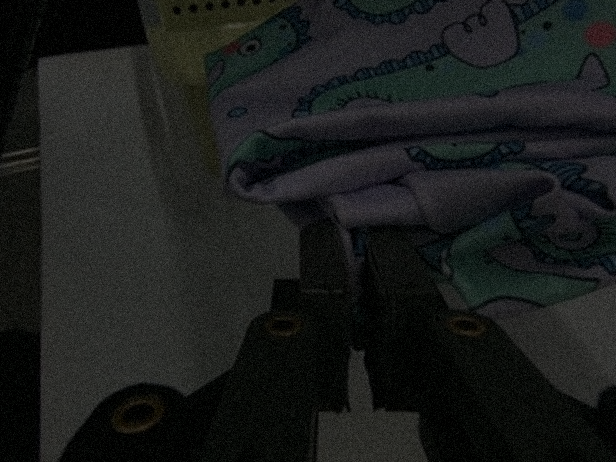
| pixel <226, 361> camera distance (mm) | 227 |
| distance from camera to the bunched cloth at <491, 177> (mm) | 101 |
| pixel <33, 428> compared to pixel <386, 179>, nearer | pixel <386, 179> |
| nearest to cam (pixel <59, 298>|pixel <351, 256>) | pixel <351, 256> |
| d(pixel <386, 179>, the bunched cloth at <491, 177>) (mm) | 25 |
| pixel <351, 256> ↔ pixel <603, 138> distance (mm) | 72 |
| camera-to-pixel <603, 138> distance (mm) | 110 |
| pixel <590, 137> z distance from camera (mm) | 111 |
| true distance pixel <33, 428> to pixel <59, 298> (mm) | 102 |
